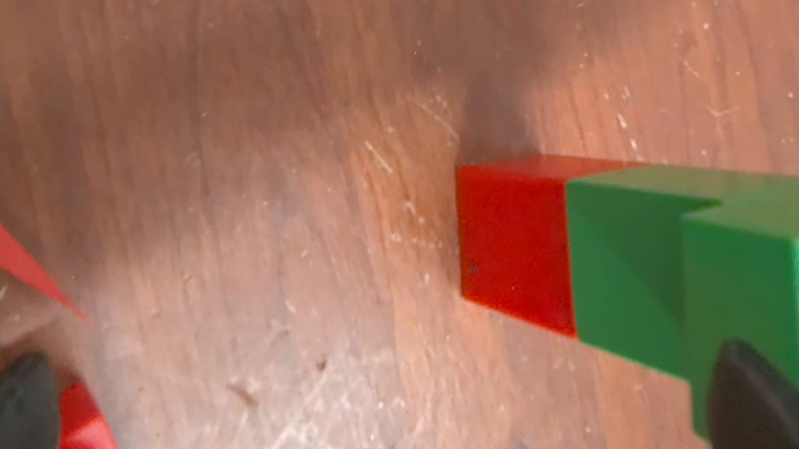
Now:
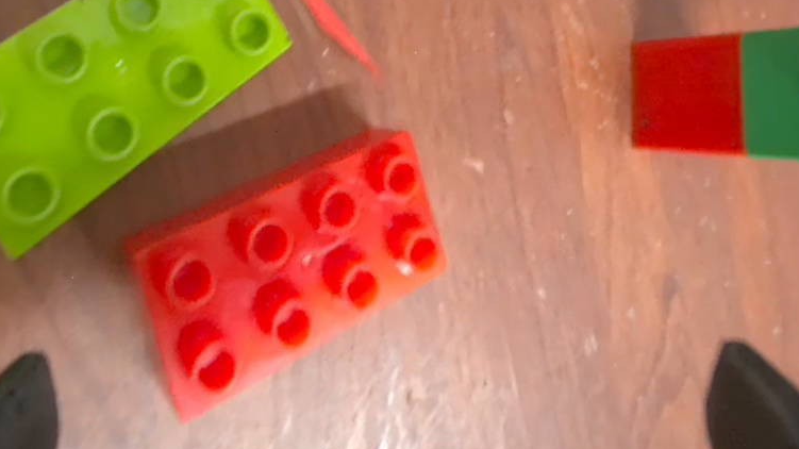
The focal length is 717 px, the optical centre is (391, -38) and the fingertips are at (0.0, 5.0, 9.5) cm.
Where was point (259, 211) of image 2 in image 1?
out of view
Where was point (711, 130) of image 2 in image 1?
[541, 296]
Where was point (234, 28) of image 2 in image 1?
out of view
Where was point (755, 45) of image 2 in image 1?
[581, 199]
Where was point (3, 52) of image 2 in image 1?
out of view
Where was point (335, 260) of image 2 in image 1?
out of view
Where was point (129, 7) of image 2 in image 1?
out of view
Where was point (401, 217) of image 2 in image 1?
out of view
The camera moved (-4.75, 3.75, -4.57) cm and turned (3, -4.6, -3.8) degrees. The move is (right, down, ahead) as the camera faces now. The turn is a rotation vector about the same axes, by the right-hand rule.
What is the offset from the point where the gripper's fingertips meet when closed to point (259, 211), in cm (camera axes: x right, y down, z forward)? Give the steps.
Same point in image 1: out of view, so can't triangulate
Depth ≈ 14.5 cm
Right of the camera ≈ -2.7 cm
Down from the camera ≈ 4.7 cm
Offset = (right, down, depth) - fingertips = (-2.7, 4.7, 14.5) - (0.0, 5.0, 9.5) = (-2.7, -0.3, 5.0) cm
Is that point where the fingertips would close? no
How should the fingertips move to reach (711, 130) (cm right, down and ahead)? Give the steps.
Same point in image 1: (541, 296)
Lens distortion: small
Corrected for the turn = (541, 296) rotated by (-3, 4.6, 3.8) degrees = (582, 362)
Disparity in y = 362 - 130 = 232 px
Pixels from centre = 362 - (-38) = 400 px
Depth = (focal length * move down - pixels from centre * move ahead) / disparity = (717 * 3.75 - 400 * (-4.57)) / 232 = (2688.75 - (-1828)) / 232 = 4516.75 / 232 = 19.5 cm
Right of the camera ≈ 8.7 cm
Down from the camera ≈ 4.3 cm
Offset = (right, down, depth) - fingertips = (8.7, 4.3, 19.5) - (0.0, 5.0, 9.5) = (8.7, -0.7, 10.0) cm
Is that point where the fingertips would close? no
